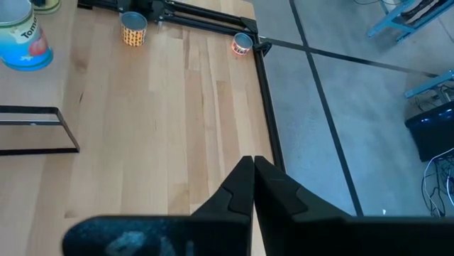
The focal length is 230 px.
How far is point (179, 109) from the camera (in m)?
0.60
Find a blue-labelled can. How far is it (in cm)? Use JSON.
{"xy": [25, 35], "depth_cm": 31.1}
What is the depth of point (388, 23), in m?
2.88
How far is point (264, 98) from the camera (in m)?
0.71
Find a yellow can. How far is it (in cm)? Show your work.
Location: (133, 29)
Edges: (121, 29), (146, 29)
Size in the image = 146 − 121 = 25 px
Real size ≈ 6.1 cm
Depth = focal length × real size ÷ size in the image = 230 × 6.1 ÷ 25 = 56.1 cm
